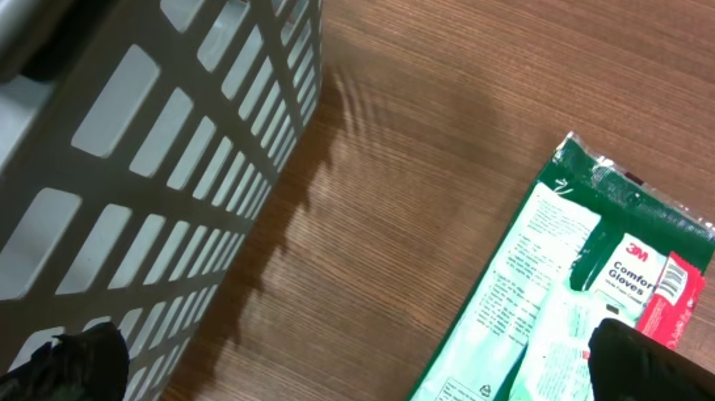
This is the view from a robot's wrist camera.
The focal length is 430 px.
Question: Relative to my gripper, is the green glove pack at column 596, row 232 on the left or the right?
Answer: Pretty sure it's right.

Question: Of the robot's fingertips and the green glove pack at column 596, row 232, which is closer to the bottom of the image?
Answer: The robot's fingertips are closer to the bottom edge than the green glove pack at column 596, row 232.

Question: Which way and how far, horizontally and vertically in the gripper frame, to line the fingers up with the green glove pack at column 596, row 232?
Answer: It's 170 mm right and 92 mm down in the gripper's frame.

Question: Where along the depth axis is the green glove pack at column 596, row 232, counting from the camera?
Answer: It's 317 mm away.

